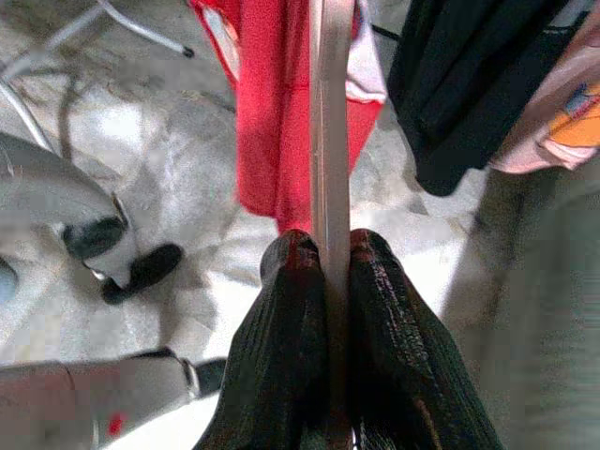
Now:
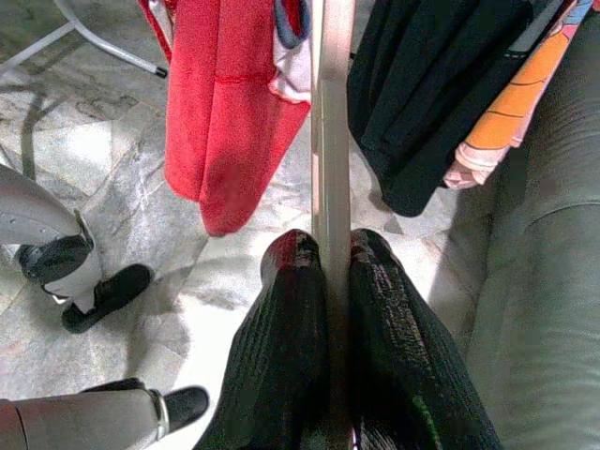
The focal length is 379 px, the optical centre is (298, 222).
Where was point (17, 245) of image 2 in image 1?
[61, 224]
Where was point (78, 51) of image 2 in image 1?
[107, 32]
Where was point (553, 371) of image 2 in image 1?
[574, 357]
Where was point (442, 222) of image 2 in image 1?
[468, 203]
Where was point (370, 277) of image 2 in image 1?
on the gripper
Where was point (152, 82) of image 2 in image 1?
[180, 62]
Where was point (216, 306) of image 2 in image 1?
[241, 282]
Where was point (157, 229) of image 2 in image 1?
[185, 208]
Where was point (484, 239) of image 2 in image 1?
[512, 221]
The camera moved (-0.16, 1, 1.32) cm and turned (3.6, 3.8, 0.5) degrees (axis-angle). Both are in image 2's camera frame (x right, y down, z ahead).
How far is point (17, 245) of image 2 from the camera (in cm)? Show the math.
Same point in image 1: (61, 224)
Lens distortion: small
Without the rotation = (61, 224) rotated by (-3.6, -3.8, -0.5) degrees = (24, 251)
Parallax in x = 24 - 17 = 7 px, too small to triangulate
Depth by eye ≈ 46.5 cm
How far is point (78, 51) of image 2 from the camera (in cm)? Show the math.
Same point in image 1: (107, 32)
Lens distortion: small
Without the rotation = (107, 32) rotated by (-3.6, -3.8, -0.5) degrees = (79, 56)
Parallax in y = 56 - 51 = 5 px, too small to triangulate
Depth by eye ≈ 108.8 cm
